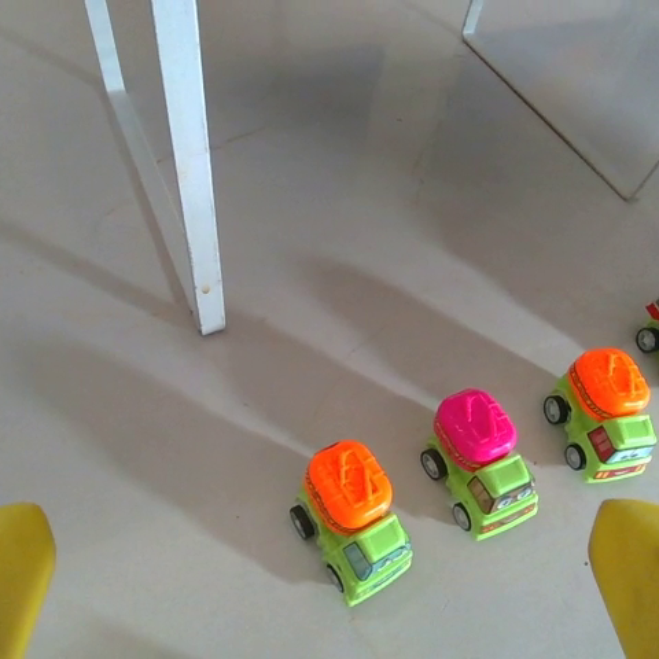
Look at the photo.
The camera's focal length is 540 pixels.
how wide is the orange-topped car near [599, 401], more than 2 centimeters?
Answer: yes
Quick question, how long is the orange-topped car near [599, 401]?
Answer: 5.3 centimeters, roughly.
Checking: how far is the orange-topped car near [599, 401] from my camera right now?
Answer: About 21.8 centimeters from the camera.
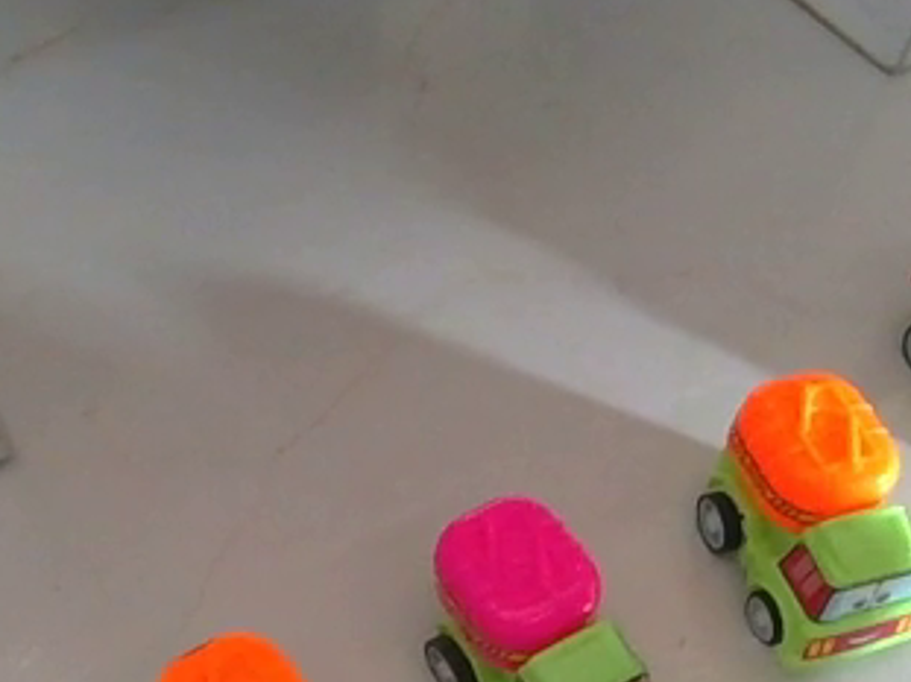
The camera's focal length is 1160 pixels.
Checking: how far is the orange-topped car near [792, 501] from my camera right now?
Answer: About 21.5 centimeters from the camera.
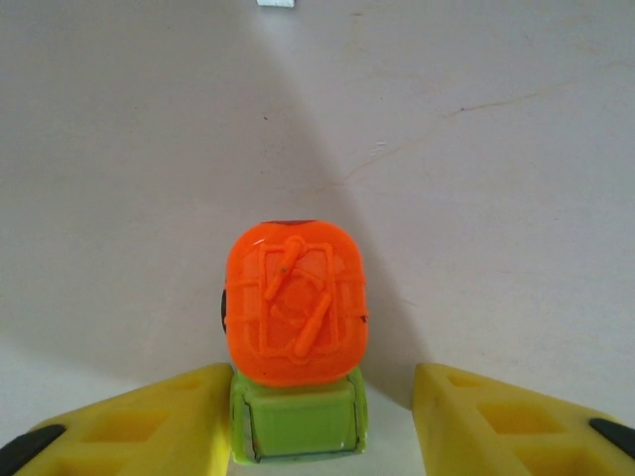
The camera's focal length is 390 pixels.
Checking: how far is the orange-topped car from my camera right now?
Answer: About 6.5 centimeters from the camera.
